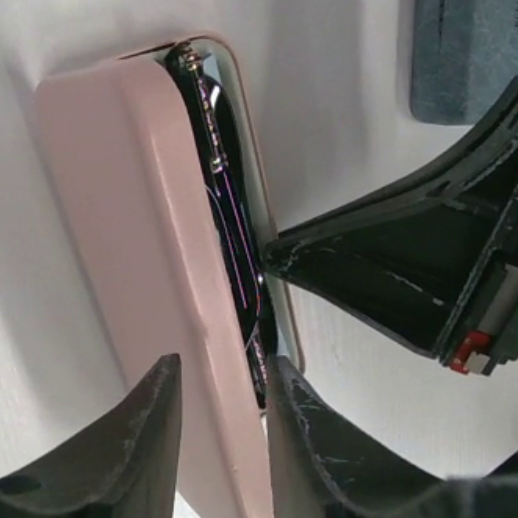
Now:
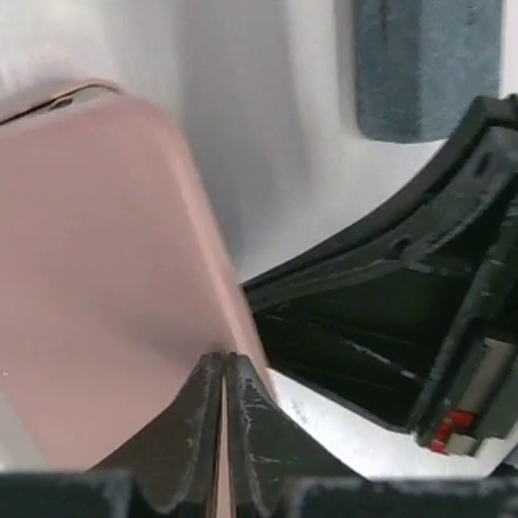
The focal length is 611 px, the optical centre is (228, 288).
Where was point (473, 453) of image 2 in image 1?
[488, 371]
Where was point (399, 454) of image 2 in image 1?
[422, 422]
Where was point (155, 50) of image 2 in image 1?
[249, 19]
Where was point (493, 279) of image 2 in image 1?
[516, 215]
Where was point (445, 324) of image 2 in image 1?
[477, 260]
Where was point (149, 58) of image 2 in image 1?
[244, 24]
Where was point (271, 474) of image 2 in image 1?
on the gripper
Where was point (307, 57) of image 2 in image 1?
[372, 42]
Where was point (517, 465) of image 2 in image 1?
out of view
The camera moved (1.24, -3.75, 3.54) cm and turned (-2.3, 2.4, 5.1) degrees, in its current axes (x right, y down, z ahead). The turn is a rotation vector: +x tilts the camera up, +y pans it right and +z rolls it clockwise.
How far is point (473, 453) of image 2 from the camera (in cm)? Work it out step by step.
Same point in image 1: (488, 371)
Lens distortion: small
With the camera's turn undone = (488, 371) rotated by (2.3, -2.4, -5.1) degrees = (462, 323)
Disparity in y = 323 - 453 = -130 px
Pixels from centre = 323 - 288 = 35 px
Depth = (focal length · move down - pixels from centre · move ahead) / disparity = (611 · (-3.75) - 35 · 3.54) / (-130) = (-2291.25 - 123.9) / (-130) = -2415.15 / (-130) = 18.6 cm
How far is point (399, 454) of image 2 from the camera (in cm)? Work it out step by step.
Same point in image 1: (422, 422)
Lens distortion: small
With the camera's turn undone = (422, 422) rotated by (2.3, -2.4, -5.1) degrees = (403, 379)
Disparity in y = 379 - 454 = -75 px
Pixels from centre = 379 - 288 = 91 px
Depth = (focal length · move down - pixels from centre · move ahead) / disparity = (611 · (-3.75) - 91 · 3.54) / (-75) = (-2291.25 - 322.14) / (-75) = -2613.39 / (-75) = 34.8 cm
